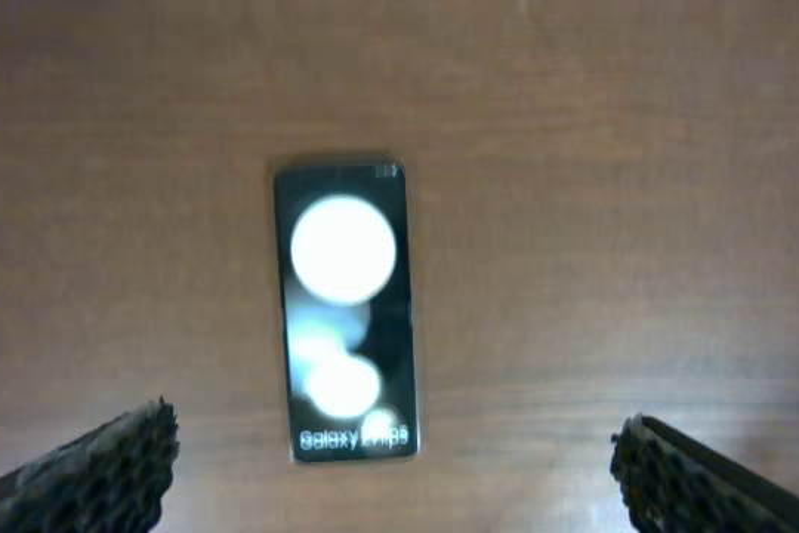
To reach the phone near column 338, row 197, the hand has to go left.
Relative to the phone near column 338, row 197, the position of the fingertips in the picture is lower.
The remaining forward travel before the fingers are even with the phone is 0.18 meters.
